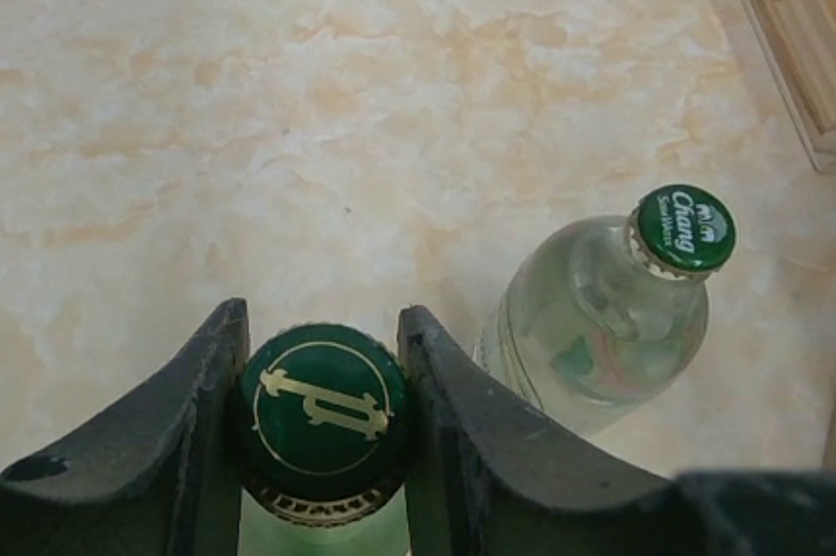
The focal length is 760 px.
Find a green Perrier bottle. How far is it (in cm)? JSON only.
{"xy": [319, 405], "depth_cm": 9.5}
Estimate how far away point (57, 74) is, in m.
0.432
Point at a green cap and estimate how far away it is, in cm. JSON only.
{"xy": [683, 226], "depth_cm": 20.6}
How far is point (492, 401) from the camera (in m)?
0.095
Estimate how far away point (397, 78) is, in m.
0.435
